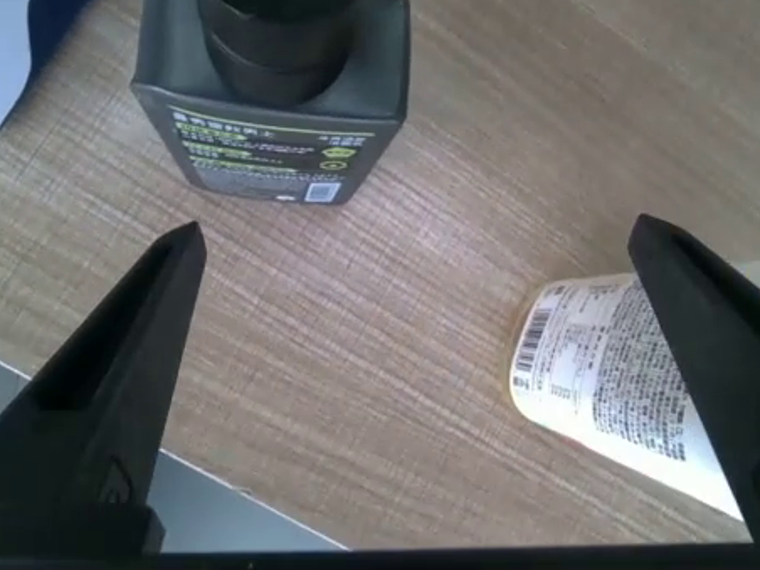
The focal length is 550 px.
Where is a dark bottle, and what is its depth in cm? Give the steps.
Pixel: (269, 83)
Opposite edges: (131, 84), (407, 84)
Size in pixels = 407 - 131 = 276 px
Real size ~ 6.3 cm
Distance = focal length * real size / size in pixels = 550 * 6.3 / 276 = 12.6 cm
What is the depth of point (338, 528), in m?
0.227
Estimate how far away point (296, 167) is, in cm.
17.0
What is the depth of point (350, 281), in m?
0.231
